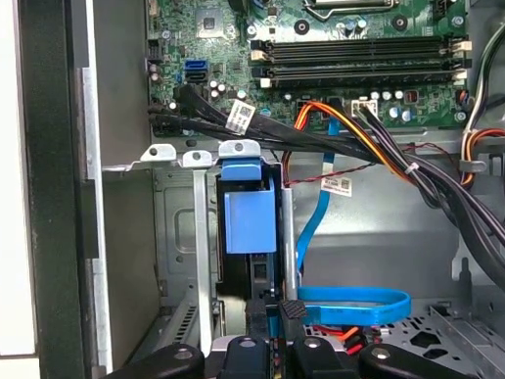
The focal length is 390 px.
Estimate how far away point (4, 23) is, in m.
0.327
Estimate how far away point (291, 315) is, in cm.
14.2
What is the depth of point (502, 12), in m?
0.300
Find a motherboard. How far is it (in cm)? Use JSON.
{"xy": [273, 19], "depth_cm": 30.0}
